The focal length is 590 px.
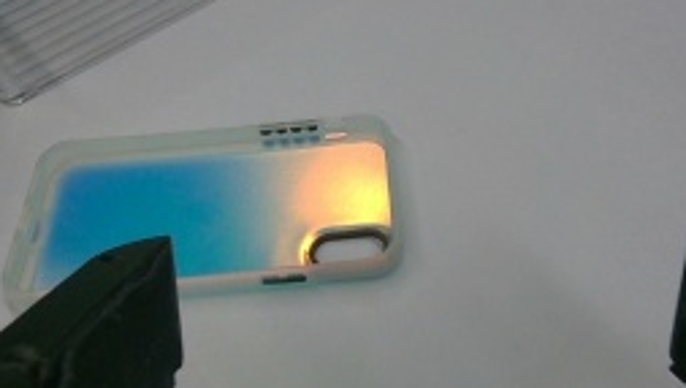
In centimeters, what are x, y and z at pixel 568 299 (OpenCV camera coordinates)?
(7.8, 3.7, 19.8)

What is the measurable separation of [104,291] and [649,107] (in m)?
0.239

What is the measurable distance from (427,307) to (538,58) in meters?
0.136

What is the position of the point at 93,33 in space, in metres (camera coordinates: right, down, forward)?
(-0.126, -0.080, 0.309)

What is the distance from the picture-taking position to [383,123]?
0.836 ft

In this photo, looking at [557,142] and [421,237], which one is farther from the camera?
[557,142]

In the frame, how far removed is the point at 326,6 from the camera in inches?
11.99

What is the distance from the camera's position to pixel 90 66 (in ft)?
0.965

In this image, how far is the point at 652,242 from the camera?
0.208 metres

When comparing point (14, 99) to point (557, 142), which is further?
point (14, 99)

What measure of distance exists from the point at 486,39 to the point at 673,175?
4.14 inches

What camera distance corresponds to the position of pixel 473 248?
214 mm

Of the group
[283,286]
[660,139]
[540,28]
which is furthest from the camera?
[540,28]

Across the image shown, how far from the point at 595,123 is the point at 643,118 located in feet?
0.068

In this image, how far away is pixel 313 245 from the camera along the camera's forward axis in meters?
0.221

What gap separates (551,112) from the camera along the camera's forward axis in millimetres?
249

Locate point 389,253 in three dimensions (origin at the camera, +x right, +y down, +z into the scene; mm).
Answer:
(17, 22, 216)

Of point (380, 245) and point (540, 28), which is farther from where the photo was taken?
point (540, 28)

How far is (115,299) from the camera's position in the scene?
0.242 ft

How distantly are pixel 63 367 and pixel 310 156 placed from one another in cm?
18.9

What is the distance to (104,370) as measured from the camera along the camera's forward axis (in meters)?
0.069

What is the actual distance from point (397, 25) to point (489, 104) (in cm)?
6.7

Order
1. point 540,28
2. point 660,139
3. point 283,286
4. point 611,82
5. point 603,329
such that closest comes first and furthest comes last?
point 603,329 → point 283,286 → point 660,139 → point 611,82 → point 540,28
